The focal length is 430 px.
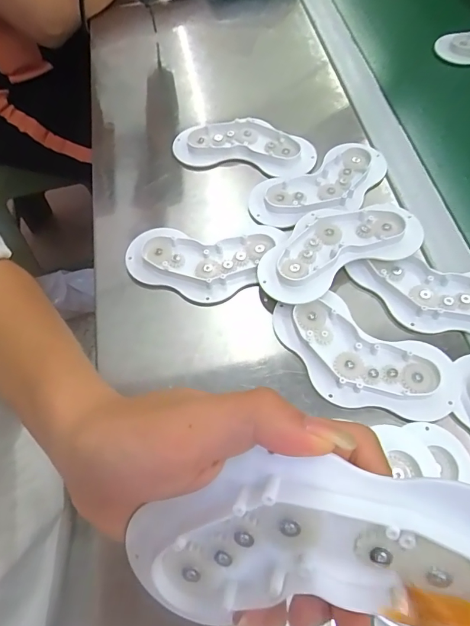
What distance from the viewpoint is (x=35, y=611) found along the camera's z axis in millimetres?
338

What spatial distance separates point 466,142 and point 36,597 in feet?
2.32

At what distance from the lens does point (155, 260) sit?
38.8 centimetres

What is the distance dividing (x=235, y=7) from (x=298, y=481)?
2.188ft

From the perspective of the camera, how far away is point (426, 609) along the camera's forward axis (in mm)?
141

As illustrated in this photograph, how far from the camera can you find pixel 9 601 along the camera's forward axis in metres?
0.31

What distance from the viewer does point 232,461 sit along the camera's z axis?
16.1 centimetres

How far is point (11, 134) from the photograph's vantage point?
2.470 feet

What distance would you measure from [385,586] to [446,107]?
0.60 metres

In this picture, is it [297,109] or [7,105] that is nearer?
[297,109]

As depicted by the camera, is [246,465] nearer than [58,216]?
Yes

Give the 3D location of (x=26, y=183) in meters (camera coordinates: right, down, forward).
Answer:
(-0.419, -0.261, 0.862)

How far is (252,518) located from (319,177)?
0.34 metres

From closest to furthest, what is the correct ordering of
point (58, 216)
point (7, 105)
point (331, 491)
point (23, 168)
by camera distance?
1. point (331, 491)
2. point (7, 105)
3. point (23, 168)
4. point (58, 216)

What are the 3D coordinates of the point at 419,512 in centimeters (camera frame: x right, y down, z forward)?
(6.2, 6.7, 14.4)

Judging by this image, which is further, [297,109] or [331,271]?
[297,109]

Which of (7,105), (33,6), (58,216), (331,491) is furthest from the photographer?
(58,216)

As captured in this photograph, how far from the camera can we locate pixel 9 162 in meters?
0.81

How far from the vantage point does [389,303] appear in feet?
1.18

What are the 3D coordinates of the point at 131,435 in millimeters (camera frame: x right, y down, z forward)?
(-36, 43, 151)

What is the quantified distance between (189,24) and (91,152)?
0.26 m

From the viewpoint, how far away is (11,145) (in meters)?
0.78

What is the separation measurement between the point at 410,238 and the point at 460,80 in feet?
0.98
